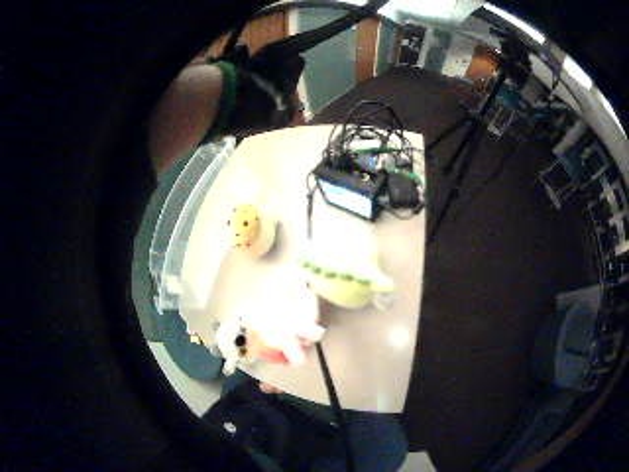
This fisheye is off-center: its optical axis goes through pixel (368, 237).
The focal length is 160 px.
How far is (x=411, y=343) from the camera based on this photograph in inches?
10.63

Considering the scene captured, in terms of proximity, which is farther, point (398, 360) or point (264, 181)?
point (264, 181)

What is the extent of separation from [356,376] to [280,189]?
47.9 cm

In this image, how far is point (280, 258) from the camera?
31.7 centimetres

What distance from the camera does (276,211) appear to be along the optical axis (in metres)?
0.36

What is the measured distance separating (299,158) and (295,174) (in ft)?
0.22

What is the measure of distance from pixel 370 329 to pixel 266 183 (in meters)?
0.46

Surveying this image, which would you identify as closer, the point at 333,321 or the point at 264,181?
the point at 333,321

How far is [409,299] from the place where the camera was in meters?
0.30

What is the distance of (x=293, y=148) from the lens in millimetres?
440

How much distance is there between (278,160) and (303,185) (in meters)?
0.16

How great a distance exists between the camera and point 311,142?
1.482 ft

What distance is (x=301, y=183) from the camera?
39.0 centimetres

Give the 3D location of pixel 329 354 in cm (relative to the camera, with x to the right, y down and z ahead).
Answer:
(-7.8, 23.1, 25.7)

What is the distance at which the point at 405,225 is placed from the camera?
1.179 ft

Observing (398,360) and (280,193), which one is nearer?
(398,360)

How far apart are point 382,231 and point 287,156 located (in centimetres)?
38.2

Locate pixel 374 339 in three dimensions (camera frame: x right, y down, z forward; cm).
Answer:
(1.1, 19.7, 27.4)

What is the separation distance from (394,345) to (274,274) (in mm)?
288

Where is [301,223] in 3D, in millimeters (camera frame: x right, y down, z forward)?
(-154, -34, 350)

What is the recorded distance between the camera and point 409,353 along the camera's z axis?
10.32 inches
